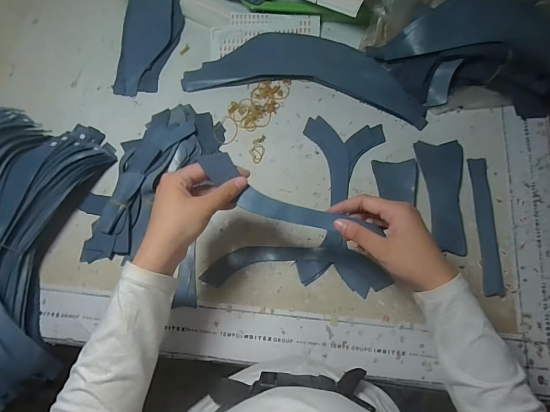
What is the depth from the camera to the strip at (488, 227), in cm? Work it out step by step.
Edge pixels: (475, 159), (494, 296)
Physical span parallel to the image plane ≈ 19.3 cm
Apparent span = √((494 - 475)² + (296 - 159)²) = 138 px
Focal length ≈ 360 px
Depth = focal length · physical span / apparent span = 360 · 19.3 / 138 = 50.3 cm
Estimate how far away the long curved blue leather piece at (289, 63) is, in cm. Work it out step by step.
Edge pixels: (184, 72), (426, 112)
Physical span parallel to the image plane ≈ 38.6 cm
Apparent span = √((426 - 184)² + (112 - 72)²) = 245 px
Depth = focal length · physical span / apparent span = 360 · 38.6 / 245 = 56.7 cm
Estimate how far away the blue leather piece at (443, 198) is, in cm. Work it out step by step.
Edge pixels: (440, 144), (445, 252)
Physical span parallel to the image plane ≈ 15.3 cm
Apparent span = √((445 - 440)² + (252 - 144)²) = 108 px
Depth = focal length · physical span / apparent span = 360 · 15.3 / 108 = 51.0 cm
